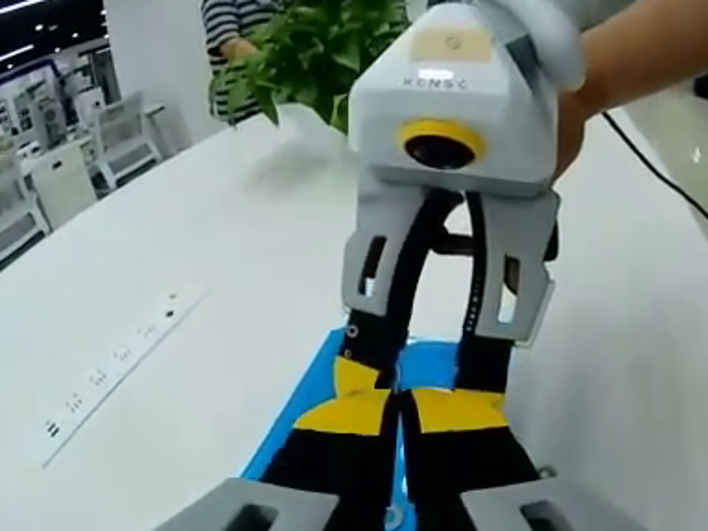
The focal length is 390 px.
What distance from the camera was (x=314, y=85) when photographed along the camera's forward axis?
0.576 meters

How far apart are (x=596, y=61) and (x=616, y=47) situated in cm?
1.7

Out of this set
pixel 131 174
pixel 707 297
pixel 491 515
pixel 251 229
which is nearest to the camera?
pixel 491 515

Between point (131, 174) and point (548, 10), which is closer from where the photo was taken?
point (548, 10)

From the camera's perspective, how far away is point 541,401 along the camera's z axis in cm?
25.1

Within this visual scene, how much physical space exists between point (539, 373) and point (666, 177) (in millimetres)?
453

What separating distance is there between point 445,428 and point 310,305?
0.316 meters

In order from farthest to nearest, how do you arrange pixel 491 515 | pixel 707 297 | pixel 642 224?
pixel 642 224, pixel 707 297, pixel 491 515

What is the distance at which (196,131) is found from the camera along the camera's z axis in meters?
2.777

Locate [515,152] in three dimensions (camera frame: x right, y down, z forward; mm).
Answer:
(51, -36, 113)

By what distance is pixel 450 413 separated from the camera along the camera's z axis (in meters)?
0.095

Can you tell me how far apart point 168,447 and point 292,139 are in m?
0.796

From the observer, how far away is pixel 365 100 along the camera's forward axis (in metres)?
0.110

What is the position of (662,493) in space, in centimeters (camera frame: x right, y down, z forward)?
(18.7, 15.8, 15.8)

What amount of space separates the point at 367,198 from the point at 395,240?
2.4 cm

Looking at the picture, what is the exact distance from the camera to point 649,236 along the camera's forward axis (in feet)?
1.192

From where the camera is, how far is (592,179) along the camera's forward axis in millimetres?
500

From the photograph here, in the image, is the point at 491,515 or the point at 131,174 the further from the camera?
the point at 131,174

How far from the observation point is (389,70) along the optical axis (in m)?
0.105

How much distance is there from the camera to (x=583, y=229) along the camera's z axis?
1.333 ft

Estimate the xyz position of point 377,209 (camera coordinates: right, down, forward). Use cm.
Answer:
(1.0, -2.5, 17.2)

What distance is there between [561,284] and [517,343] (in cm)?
23.9

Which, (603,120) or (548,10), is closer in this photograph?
(548,10)
